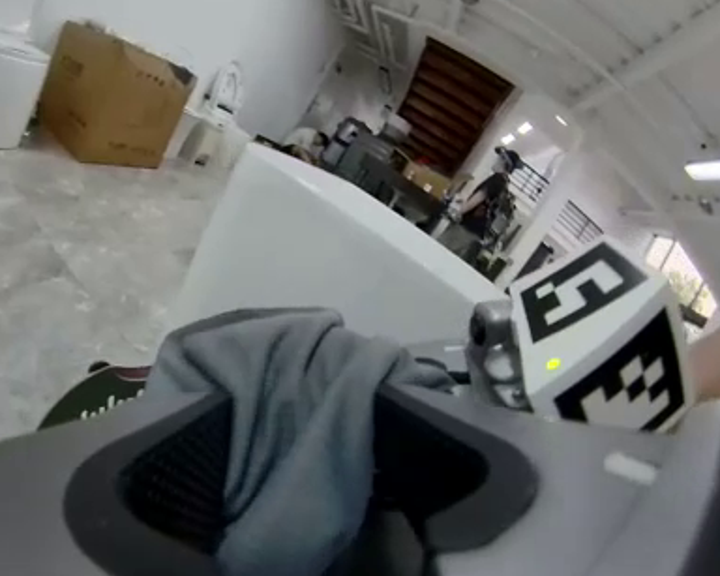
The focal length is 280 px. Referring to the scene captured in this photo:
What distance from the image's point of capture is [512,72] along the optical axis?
2594mm

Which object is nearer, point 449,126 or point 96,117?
point 96,117

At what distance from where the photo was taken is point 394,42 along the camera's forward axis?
324.9 centimetres

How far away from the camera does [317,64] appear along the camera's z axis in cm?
338.6

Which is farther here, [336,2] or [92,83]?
[336,2]

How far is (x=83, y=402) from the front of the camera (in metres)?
0.20

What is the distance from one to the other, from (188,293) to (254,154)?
8.75 inches

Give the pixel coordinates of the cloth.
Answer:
(284,434)

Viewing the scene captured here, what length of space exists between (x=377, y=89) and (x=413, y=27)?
2.34m

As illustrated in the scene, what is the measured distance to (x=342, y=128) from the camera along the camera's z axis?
3966 millimetres

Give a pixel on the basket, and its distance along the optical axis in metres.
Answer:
(100, 394), 0.229 metres

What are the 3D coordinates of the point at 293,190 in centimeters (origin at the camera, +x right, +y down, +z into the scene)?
(-6.9, -10.4, 28.2)

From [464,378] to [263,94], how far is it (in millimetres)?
3773

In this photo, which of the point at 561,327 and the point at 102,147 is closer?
the point at 561,327

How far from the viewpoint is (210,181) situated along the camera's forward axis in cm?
184.0

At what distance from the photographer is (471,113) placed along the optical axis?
11.915 feet

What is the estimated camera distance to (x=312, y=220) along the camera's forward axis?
11.31 inches

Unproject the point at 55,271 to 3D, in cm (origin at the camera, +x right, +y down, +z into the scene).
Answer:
(-79.4, -2.1, 48.4)

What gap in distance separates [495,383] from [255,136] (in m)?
4.02
